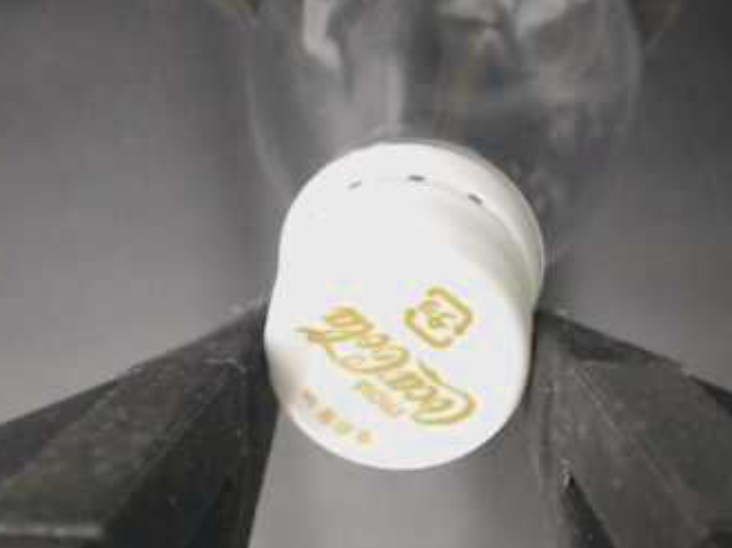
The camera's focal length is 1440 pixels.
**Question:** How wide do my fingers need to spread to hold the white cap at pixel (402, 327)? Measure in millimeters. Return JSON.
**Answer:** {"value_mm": 29}

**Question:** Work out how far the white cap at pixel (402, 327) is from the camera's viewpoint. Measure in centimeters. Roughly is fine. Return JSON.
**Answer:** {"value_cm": 16}

